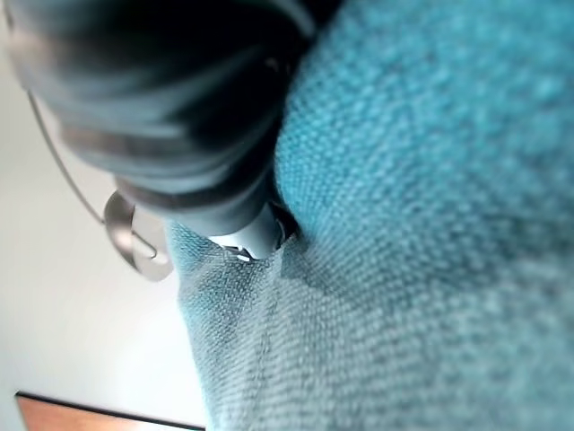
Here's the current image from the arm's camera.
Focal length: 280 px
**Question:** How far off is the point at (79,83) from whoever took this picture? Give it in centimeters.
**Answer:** 6.1

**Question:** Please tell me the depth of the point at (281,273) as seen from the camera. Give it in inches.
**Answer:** 4.0

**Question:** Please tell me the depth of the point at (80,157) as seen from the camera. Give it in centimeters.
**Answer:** 7.5

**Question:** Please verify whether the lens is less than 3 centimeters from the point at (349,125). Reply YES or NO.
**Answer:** NO

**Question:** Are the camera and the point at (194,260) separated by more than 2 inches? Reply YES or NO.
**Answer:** YES

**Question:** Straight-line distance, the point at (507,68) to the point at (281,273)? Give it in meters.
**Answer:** 0.077

